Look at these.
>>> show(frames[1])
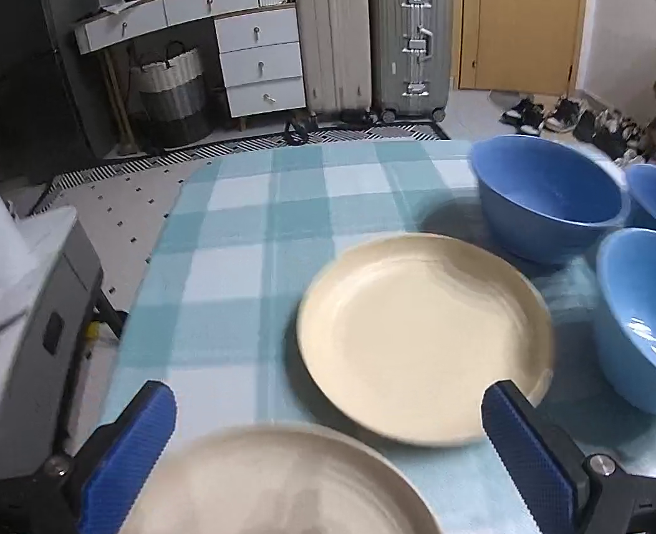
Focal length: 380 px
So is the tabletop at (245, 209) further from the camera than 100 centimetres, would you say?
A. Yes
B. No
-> B.
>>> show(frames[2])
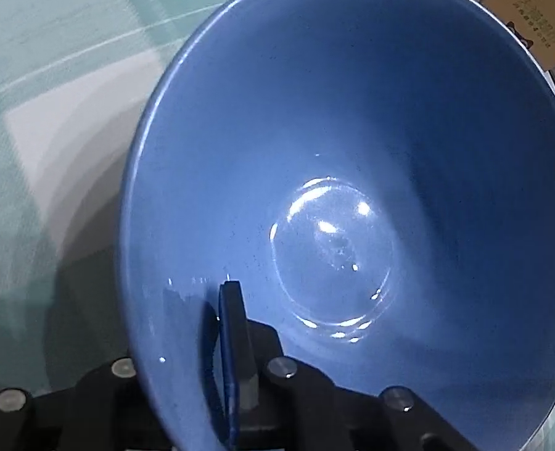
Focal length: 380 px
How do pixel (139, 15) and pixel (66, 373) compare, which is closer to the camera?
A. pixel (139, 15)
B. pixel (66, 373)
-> B.
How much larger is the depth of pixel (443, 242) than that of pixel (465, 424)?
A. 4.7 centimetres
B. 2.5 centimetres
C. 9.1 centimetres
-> A.
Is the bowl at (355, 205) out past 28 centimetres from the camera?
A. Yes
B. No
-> B.
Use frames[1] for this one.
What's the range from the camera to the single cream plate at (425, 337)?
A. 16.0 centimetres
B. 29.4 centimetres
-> B.
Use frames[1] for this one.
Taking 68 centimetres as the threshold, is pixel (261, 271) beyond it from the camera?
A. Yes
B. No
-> B.
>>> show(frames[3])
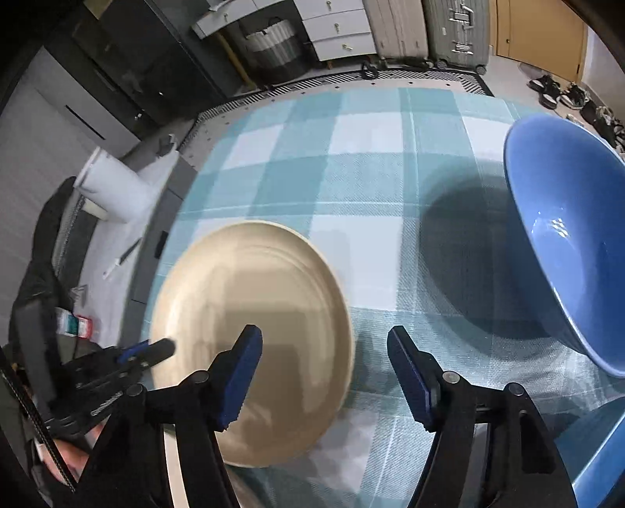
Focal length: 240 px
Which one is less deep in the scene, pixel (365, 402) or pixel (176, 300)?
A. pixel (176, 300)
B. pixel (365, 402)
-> B.
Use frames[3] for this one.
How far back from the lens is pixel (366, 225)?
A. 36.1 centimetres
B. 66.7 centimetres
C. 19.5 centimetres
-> C.
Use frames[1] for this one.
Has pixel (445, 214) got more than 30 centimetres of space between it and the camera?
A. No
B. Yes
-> B.
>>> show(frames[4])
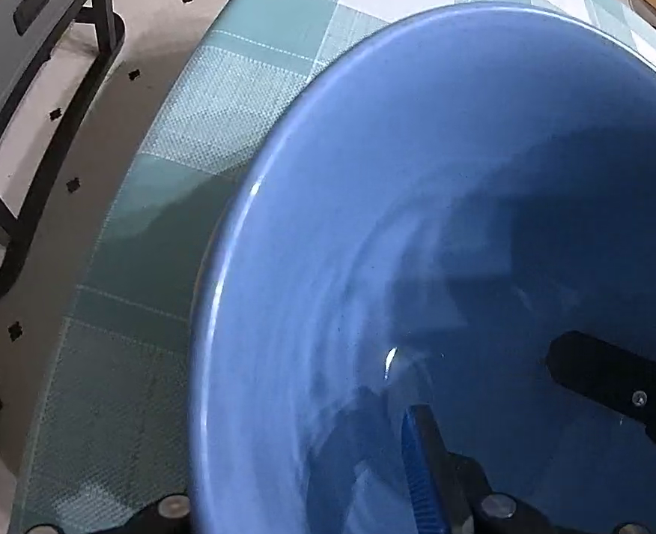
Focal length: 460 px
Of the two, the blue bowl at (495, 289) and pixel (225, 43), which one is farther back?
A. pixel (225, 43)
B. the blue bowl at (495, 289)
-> A.
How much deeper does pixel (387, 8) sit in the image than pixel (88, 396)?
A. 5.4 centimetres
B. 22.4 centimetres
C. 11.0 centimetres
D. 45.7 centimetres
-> C.
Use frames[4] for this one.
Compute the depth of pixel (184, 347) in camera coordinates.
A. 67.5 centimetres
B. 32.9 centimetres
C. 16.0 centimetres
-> C.
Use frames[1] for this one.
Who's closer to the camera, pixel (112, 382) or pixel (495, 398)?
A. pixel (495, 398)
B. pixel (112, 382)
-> A.
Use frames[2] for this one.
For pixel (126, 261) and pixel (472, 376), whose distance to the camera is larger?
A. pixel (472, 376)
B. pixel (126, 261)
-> A.
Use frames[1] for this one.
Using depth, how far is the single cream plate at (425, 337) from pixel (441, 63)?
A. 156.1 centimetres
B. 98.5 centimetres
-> A.
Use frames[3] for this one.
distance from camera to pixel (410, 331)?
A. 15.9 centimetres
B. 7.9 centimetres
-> A.
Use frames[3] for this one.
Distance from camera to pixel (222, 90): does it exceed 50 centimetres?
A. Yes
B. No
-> A.
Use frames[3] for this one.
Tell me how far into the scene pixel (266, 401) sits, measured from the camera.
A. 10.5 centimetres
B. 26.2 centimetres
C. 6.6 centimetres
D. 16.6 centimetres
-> D.
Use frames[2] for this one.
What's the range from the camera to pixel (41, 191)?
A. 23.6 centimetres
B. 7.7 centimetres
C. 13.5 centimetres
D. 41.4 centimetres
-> C.
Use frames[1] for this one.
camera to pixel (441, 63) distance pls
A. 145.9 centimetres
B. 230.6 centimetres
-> A.
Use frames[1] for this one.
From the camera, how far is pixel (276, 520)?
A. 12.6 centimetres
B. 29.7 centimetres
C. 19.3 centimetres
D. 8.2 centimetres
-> C.
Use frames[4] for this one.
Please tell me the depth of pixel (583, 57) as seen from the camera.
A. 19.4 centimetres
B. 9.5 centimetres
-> B.
